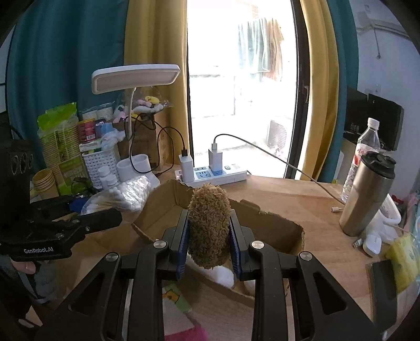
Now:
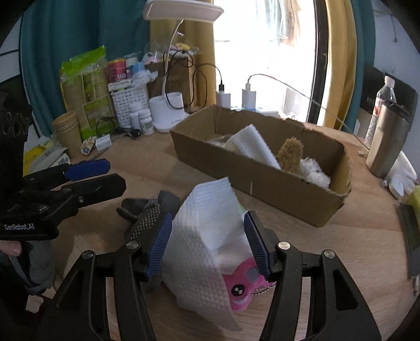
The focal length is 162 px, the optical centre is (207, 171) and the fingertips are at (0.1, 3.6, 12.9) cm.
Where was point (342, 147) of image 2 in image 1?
[300, 229]
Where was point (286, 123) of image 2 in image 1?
[241, 205]
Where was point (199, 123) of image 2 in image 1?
[158, 198]
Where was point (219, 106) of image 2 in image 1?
[178, 181]
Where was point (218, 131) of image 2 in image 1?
[178, 203]
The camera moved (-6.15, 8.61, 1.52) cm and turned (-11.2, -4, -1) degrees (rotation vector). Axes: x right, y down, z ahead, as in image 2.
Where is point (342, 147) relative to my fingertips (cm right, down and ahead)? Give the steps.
Same point in image 1: (300, 229)
Lens distortion: too large to triangulate
Depth: about 18.5 cm
Right of the camera: about 21.1 cm
Down from the camera: about -3.8 cm
From the fingertips = (right, down, depth) - fingertips = (21.1, -3.8, 18.5) - (0.1, 3.6, 12.9) = (21.0, -7.4, 5.6) cm
Between the fingers? no
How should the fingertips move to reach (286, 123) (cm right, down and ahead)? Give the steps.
Same point in image 1: (241, 205)
Lens distortion: too large to triangulate
Depth: about 23.8 cm
Right of the camera: about 13.2 cm
Down from the camera: about -7.9 cm
From the fingertips = (right, down, depth) - fingertips = (13.2, -7.9, 23.8) - (0.1, 3.6, 12.9) = (13.1, -11.5, 10.9) cm
Between the fingers? no
